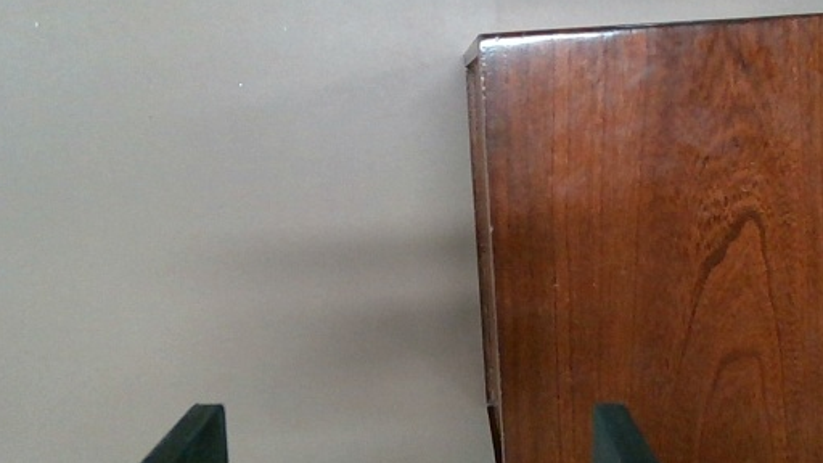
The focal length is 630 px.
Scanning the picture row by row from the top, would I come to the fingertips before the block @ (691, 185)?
No.
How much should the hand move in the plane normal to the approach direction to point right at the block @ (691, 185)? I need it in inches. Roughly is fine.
It's 6 in right and 2 in up.
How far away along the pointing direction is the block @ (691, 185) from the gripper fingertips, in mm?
Approx. 210 mm.
